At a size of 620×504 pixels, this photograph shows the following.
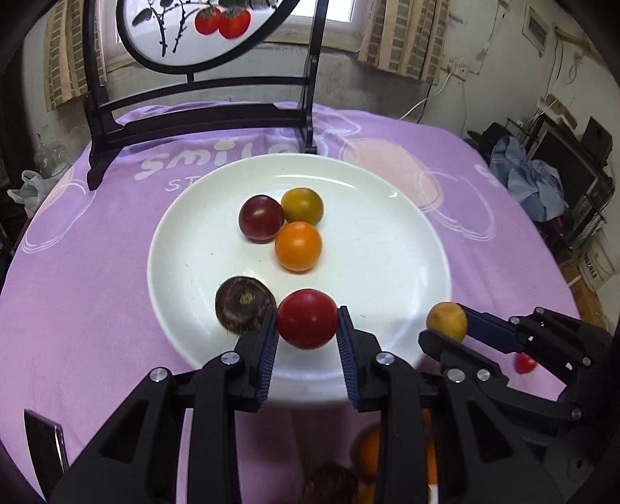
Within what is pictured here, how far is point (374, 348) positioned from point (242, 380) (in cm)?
5.1

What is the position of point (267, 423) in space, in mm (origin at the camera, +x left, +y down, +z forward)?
(26, 113, 129)

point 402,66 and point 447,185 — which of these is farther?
point 402,66

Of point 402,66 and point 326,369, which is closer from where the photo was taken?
point 326,369

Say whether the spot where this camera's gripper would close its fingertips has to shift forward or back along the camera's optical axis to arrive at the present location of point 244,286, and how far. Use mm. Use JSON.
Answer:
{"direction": "forward", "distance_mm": 28}

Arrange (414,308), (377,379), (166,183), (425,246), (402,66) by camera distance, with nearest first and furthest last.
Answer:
(377,379)
(414,308)
(425,246)
(166,183)
(402,66)

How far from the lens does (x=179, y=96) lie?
69.9 cm

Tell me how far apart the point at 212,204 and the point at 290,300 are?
0.160 meters

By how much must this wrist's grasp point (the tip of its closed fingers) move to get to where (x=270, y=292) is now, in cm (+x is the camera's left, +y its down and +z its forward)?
(2.5, -0.8, 3.9)

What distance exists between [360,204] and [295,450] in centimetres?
24.2

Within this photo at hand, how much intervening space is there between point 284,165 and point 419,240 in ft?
0.556

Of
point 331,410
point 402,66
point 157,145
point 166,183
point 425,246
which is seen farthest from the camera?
point 402,66

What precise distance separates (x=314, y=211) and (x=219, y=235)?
91mm

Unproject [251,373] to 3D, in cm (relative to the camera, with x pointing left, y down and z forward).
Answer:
(1.9, 4.1, 7.5)

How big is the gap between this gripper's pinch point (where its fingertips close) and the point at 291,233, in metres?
0.071

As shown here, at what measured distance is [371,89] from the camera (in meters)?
0.808

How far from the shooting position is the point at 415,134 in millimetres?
413

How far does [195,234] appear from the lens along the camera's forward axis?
0.666 ft

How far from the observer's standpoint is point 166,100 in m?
0.694

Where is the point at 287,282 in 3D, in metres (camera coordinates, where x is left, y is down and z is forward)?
(0.015, 0.022, 0.192)

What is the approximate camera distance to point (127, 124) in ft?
0.846

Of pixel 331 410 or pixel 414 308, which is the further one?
pixel 414 308

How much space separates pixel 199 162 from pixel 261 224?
6.59 inches

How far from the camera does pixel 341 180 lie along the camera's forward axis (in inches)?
10.37

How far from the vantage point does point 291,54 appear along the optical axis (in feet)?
2.167

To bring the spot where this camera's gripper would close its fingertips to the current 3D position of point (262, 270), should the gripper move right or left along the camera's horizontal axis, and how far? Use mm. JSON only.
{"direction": "left", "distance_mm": 36}

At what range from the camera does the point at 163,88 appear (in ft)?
0.749
